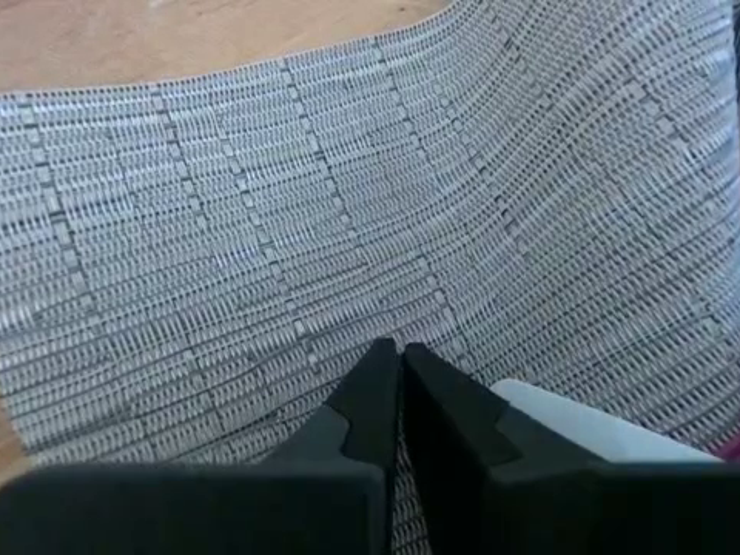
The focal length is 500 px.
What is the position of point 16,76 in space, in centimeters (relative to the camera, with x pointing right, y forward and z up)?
(-7.2, 10.0, 4.1)

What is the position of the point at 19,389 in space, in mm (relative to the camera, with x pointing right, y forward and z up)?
(-62, 86, -20)

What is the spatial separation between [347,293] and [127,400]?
4.7cm

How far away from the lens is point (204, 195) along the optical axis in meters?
0.101

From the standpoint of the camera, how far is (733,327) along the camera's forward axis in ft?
0.348

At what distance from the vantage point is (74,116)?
0.320 feet

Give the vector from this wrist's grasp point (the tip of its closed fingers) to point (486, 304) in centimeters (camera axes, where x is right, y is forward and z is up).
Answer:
(1.8, 0.4, 1.4)

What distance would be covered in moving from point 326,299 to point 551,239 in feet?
0.172

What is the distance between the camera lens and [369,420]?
0.225 ft

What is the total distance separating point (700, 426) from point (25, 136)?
0.149 m

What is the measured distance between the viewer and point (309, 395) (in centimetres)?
10.0

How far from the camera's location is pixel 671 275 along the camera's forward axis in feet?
0.342

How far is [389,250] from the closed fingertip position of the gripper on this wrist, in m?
0.026

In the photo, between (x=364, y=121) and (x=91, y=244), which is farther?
(x=364, y=121)

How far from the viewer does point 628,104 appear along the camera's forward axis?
10.5cm

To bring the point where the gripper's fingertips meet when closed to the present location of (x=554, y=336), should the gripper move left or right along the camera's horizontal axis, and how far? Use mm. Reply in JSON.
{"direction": "right", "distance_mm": 33}

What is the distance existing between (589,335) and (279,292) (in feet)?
0.220

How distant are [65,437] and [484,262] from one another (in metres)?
0.091

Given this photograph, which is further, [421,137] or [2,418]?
[421,137]

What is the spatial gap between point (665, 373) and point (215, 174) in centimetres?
10.3

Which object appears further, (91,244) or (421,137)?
(421,137)

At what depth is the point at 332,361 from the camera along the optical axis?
0.336 ft

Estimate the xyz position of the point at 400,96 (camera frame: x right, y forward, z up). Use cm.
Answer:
(0.7, 11.8, 4.3)

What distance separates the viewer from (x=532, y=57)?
115 millimetres
